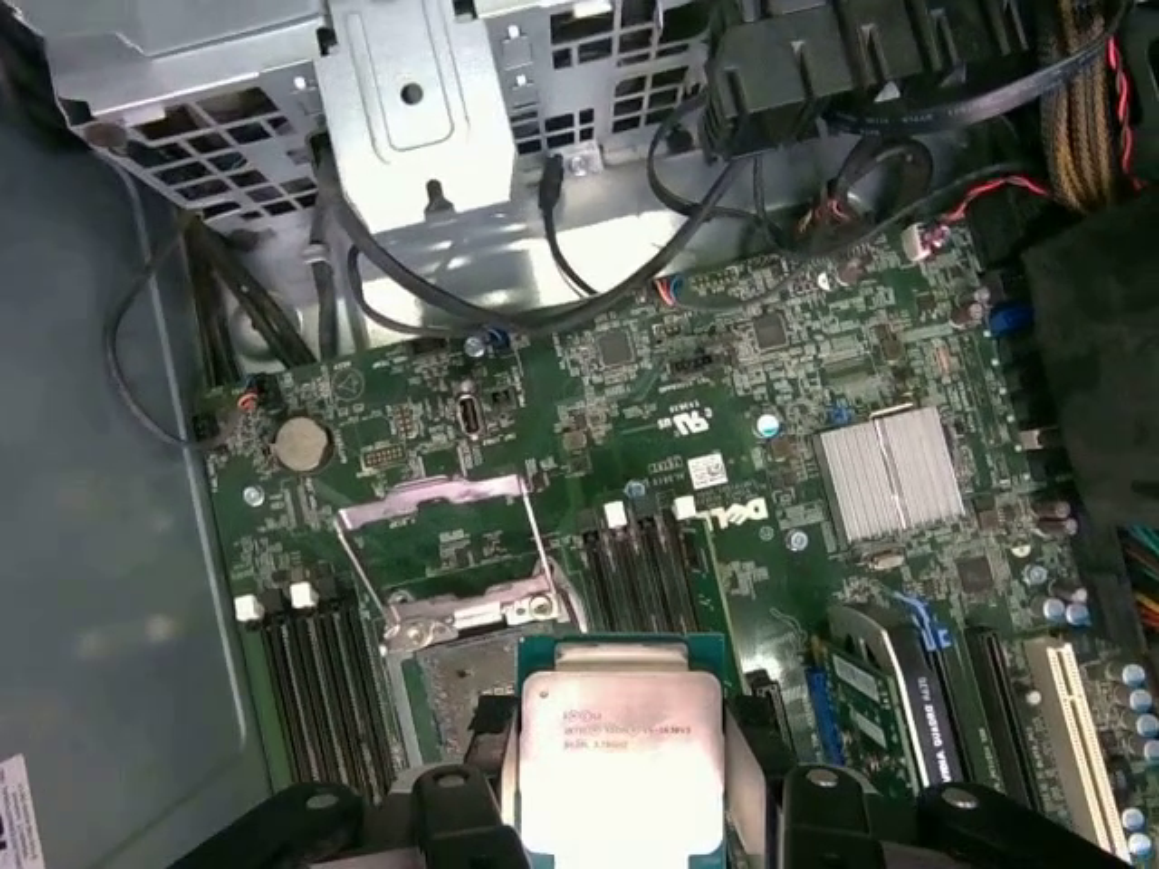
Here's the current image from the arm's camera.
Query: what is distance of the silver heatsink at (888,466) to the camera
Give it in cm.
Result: 25.9
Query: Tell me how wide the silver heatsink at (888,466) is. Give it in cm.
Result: 4.4
